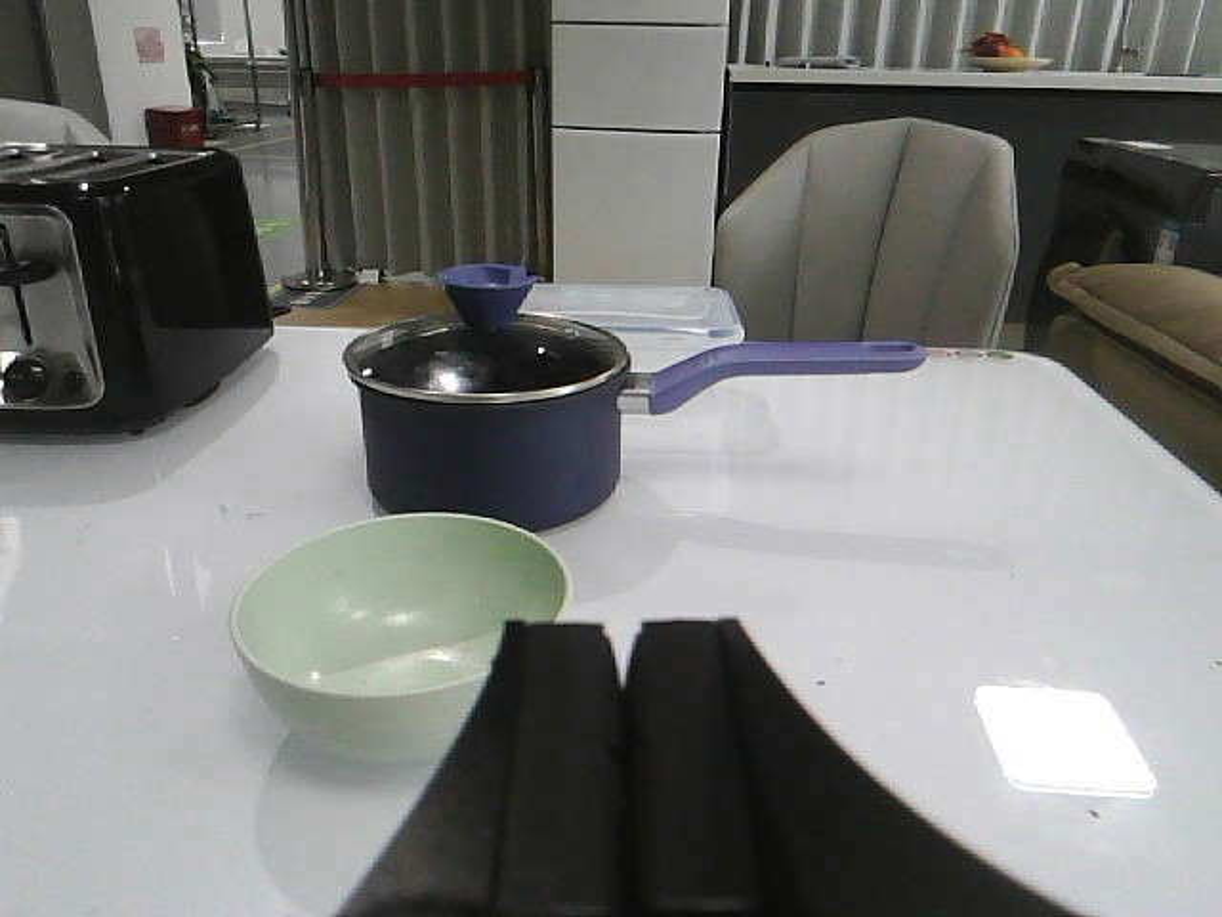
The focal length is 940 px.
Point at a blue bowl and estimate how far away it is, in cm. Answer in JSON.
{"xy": [485, 295], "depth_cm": 56.0}
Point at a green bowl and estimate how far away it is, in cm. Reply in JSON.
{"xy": [367, 631], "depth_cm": 45.9}
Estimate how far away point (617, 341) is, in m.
0.60
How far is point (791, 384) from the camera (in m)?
0.81
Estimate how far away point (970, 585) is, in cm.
51.3
